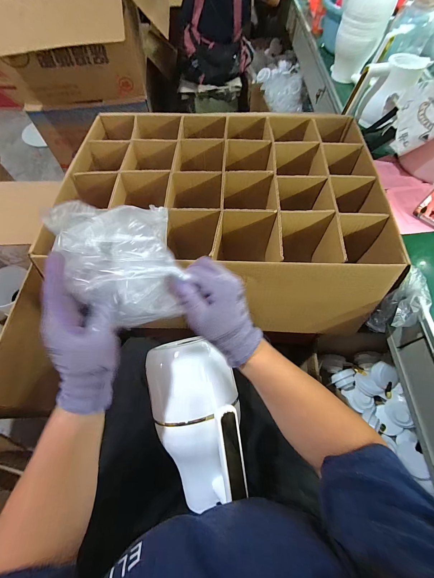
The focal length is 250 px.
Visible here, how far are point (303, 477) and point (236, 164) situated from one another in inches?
26.33

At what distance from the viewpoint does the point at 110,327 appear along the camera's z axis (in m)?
0.282

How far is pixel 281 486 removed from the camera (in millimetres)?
394

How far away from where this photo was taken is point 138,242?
28.6 cm

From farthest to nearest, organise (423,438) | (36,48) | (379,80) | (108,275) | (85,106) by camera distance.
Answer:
1. (85,106)
2. (36,48)
3. (379,80)
4. (423,438)
5. (108,275)

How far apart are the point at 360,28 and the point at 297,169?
0.557 metres

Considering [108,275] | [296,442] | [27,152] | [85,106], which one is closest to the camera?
[108,275]

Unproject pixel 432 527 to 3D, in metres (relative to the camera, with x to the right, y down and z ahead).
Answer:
(0.180, 0.200, 0.212)

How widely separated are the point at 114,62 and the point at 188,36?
41.7 cm

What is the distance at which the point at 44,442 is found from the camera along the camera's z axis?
280mm

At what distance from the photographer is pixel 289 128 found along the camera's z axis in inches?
27.29

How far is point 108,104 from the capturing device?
1303 mm

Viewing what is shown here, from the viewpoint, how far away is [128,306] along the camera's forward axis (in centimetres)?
27.7

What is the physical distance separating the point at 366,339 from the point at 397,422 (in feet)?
0.894

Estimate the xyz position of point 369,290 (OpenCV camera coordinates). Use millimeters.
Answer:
(306, 4, 506)

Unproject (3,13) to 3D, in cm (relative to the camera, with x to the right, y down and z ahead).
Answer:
(-80.1, -103.5, 94.9)

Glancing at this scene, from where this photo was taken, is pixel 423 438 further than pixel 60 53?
No

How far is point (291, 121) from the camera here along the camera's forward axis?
0.681 m

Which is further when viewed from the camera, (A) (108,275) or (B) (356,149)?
(B) (356,149)

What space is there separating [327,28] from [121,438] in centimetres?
154.9

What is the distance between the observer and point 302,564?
0.213 m

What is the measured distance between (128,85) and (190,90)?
32.5 cm
